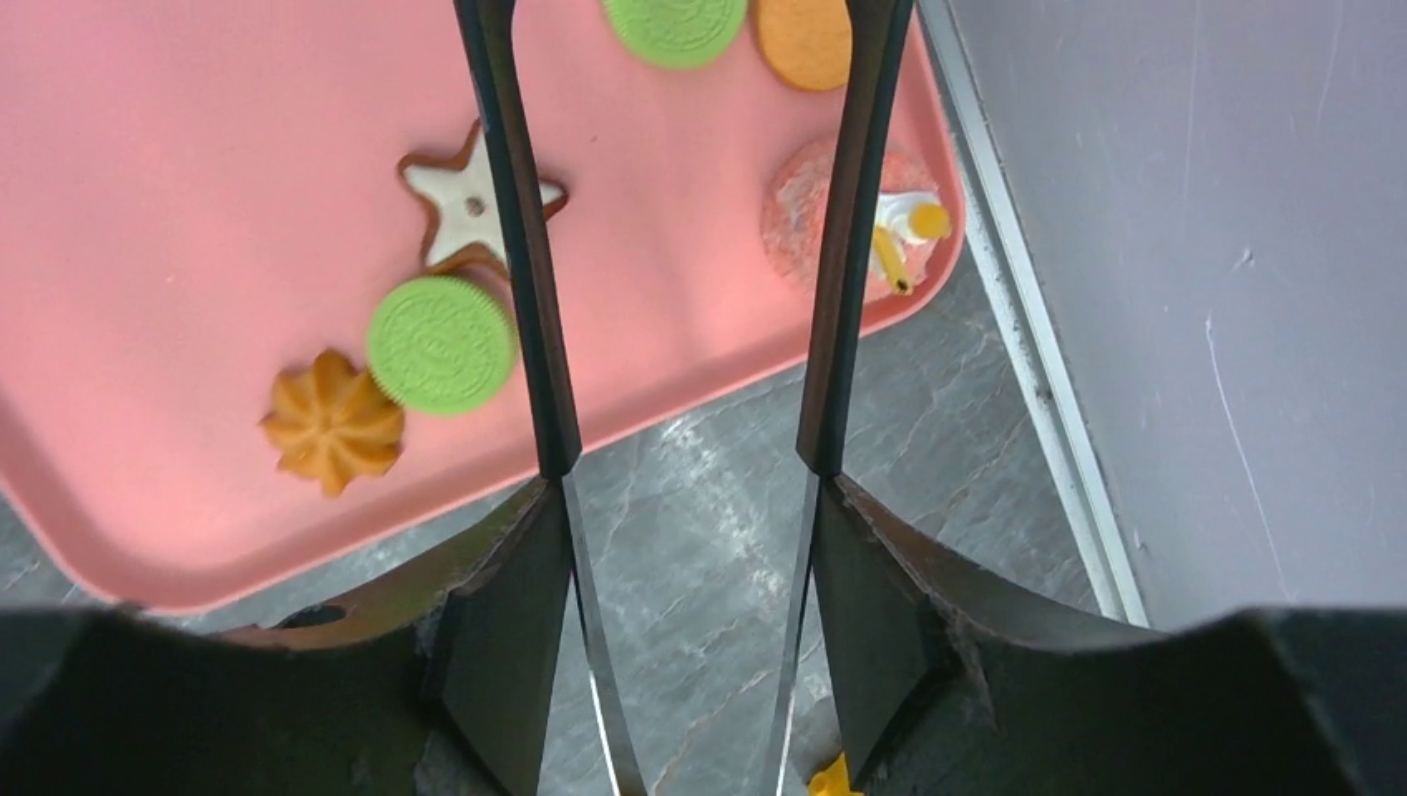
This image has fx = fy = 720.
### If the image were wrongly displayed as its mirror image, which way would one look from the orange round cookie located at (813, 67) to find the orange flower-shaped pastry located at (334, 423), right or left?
right

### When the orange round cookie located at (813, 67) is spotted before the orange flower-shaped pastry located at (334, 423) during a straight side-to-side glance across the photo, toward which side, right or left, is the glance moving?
left

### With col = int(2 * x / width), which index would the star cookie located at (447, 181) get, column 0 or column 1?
column 0

